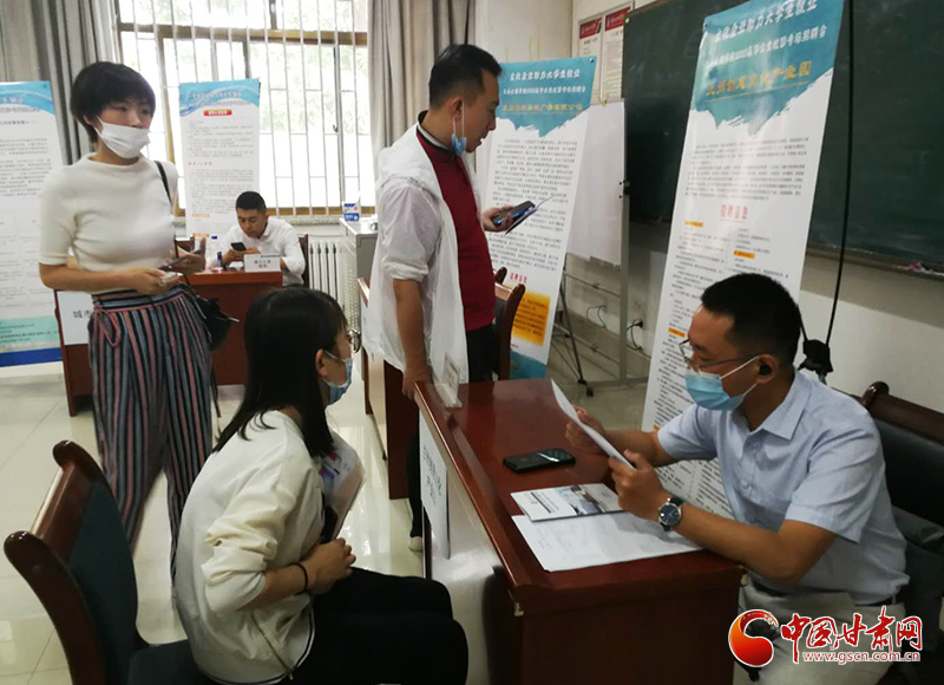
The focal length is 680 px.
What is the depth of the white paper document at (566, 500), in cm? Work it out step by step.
Endpoints: (519, 507), (617, 496)
Actual span ≈ 16.0 cm
Span in the image = √((617 - 519)² + (507 - 496)²) = 99 px
Distance from the camera = focal length × actual span / span in the image = 680 × 16.0 / 99 = 109.9 cm
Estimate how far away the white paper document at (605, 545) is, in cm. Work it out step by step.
Endpoints: (529, 548), (694, 544)
Actual span ≈ 24.5 cm
Span in the image = √((694 - 529)² + (548 - 544)²) = 165 px
Distance from the camera = focal length × actual span / span in the image = 680 × 24.5 / 165 = 101.0 cm
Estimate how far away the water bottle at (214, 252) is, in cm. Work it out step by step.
Endpoints: (214, 235), (212, 270)
Actual span ≈ 19.6 cm
Span in the image = √((214 - 212)² + (270 - 235)²) = 35 px
Distance from the camera = focal length × actual span / span in the image = 680 × 19.6 / 35 = 380.8 cm
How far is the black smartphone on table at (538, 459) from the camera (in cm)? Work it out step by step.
Endpoints: (506, 467), (573, 455)
Actual span ≈ 12.4 cm
Span in the image = √((573 - 506)² + (467 - 455)²) = 68 px
Distance from the camera = focal length × actual span / span in the image = 680 × 12.4 / 68 = 124.0 cm
